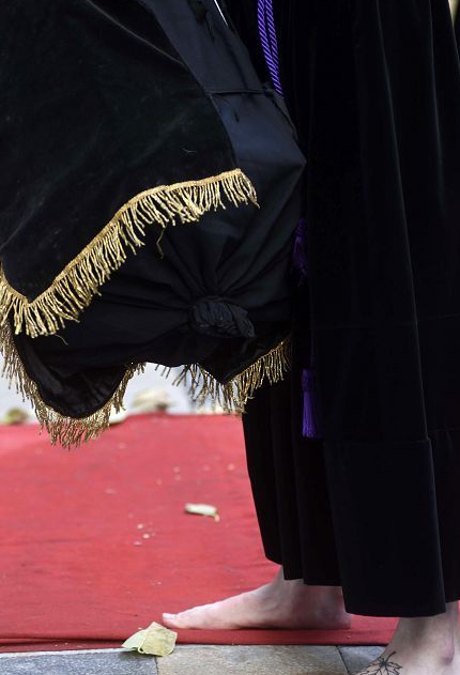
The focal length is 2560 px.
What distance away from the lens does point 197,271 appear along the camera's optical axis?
13.1 feet

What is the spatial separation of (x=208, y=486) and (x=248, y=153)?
3336 millimetres

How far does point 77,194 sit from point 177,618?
5.74 feet

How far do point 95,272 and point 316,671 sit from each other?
1.39 metres

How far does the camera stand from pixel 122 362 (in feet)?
13.6

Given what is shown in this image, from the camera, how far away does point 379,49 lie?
4.25 m

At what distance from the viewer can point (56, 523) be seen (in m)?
6.67

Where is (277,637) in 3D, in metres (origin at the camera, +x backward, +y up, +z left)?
(-5.36, -0.63, -0.10)

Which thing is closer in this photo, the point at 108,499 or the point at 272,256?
the point at 272,256

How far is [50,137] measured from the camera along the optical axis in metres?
3.96

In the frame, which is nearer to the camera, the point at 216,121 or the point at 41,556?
the point at 216,121

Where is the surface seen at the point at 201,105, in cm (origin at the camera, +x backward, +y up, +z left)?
(-394, 36, 4)

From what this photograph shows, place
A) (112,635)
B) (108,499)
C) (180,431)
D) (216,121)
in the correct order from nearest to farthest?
(216,121), (112,635), (108,499), (180,431)

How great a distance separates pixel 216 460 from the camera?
25.3ft

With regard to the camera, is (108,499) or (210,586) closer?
(210,586)

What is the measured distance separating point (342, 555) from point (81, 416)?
0.56 metres

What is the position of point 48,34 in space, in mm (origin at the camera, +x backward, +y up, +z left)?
(-4024, 476, 285)

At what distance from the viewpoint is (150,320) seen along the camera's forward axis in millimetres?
4024

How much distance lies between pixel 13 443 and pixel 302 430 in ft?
11.7

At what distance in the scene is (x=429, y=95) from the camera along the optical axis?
4.41m

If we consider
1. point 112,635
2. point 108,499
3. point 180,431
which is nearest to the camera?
point 112,635

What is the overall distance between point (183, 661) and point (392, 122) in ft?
4.49

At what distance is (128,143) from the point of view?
3.88m
